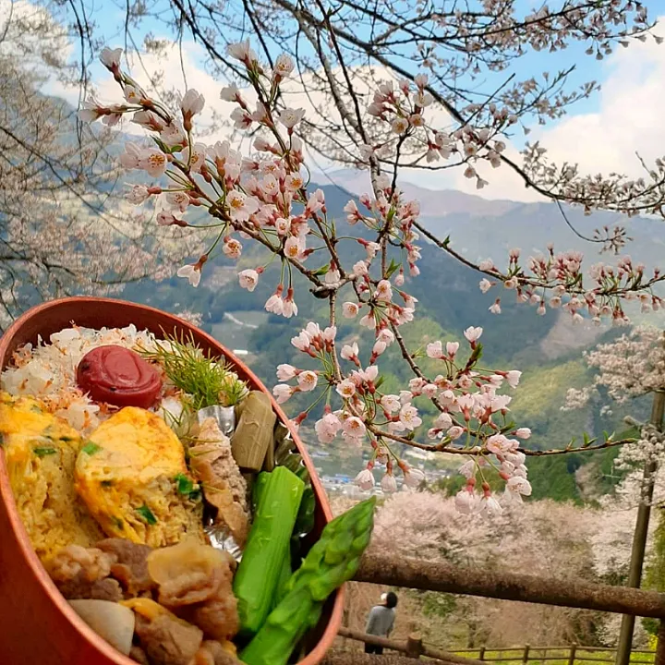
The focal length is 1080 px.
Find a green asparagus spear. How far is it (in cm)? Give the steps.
Location: (267, 548)
Opposite edges: (245, 634), (285, 468)
Size in pixels = sqrt((285 - 245)^2 + (634 - 468)^2) = 171 px
Real size: about 5.7 cm
Depth = focal length * real size / size in pixels = 1080 * 5.7 / 171 = 36.0 cm
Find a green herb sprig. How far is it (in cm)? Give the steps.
Location: (197, 372)
Opposite edges: (139, 349), (239, 401)
Size in pixels = sqrt((239 - 139)^2 + (401 - 349)^2) = 113 px
Real size: about 4.4 cm
Depth = focal length * real size / size in pixels = 1080 * 4.4 / 113 = 42.1 cm
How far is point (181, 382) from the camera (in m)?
0.417
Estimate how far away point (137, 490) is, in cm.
34.6
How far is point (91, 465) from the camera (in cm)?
34.4
